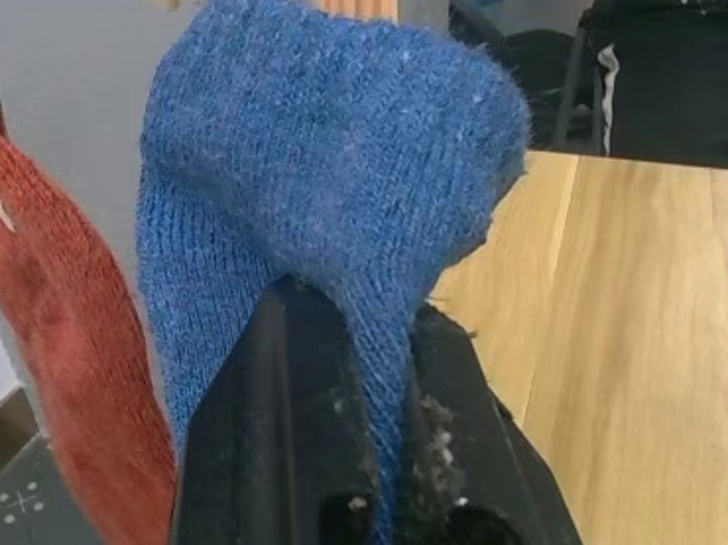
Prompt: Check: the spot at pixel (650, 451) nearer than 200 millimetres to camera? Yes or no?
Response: no

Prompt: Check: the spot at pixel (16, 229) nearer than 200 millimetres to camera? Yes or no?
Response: yes

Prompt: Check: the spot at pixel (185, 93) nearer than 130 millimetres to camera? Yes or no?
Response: yes

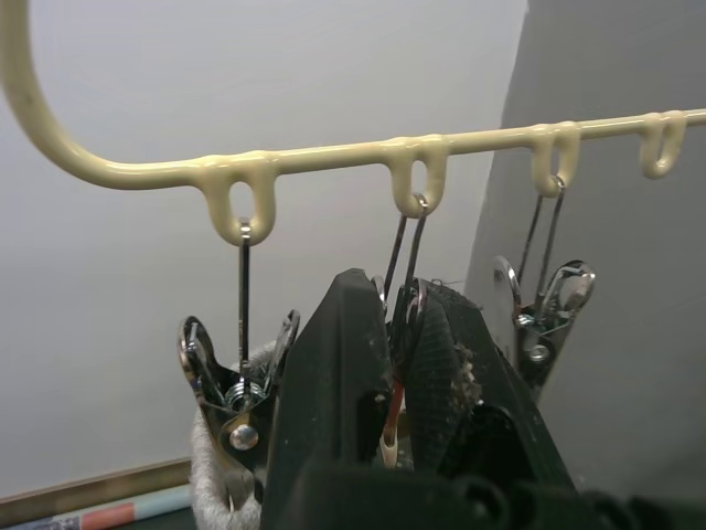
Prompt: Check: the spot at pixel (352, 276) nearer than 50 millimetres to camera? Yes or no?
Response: no

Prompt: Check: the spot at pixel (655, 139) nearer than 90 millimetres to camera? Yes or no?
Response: no

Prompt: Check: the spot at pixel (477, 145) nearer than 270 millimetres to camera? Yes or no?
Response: yes

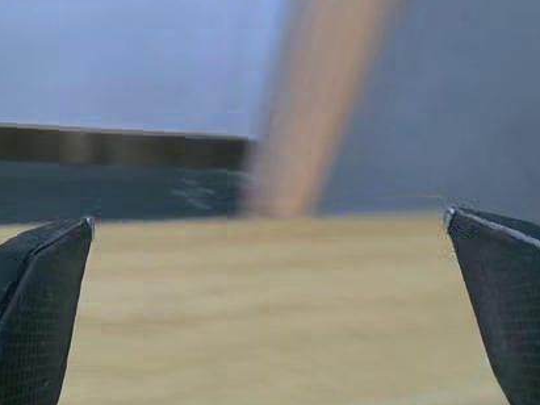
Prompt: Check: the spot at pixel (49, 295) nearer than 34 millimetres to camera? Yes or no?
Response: no

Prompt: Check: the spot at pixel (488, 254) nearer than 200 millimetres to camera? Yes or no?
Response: yes

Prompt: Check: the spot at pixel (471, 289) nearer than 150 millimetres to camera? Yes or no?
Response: yes

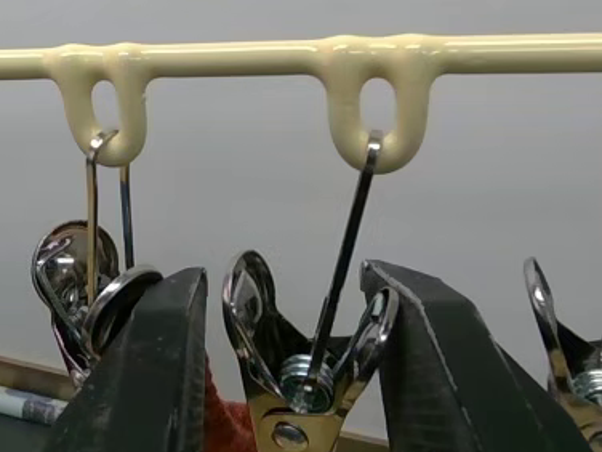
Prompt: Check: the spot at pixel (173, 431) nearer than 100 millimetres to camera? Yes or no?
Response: yes

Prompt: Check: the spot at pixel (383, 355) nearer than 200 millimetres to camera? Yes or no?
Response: yes

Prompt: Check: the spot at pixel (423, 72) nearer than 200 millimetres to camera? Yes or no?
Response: yes

